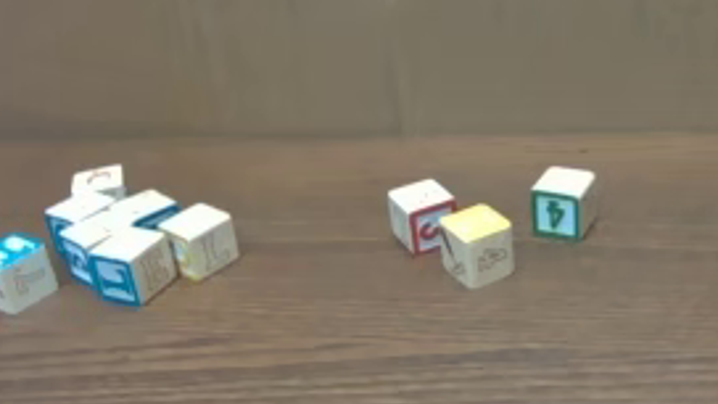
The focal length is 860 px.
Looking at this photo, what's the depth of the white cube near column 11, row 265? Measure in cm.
46.1 cm, roughly.
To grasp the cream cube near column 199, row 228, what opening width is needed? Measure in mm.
Just about 36 mm.
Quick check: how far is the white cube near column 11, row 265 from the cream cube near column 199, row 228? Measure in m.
Close to 0.099 m.
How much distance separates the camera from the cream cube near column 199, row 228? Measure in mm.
It's 482 mm away.
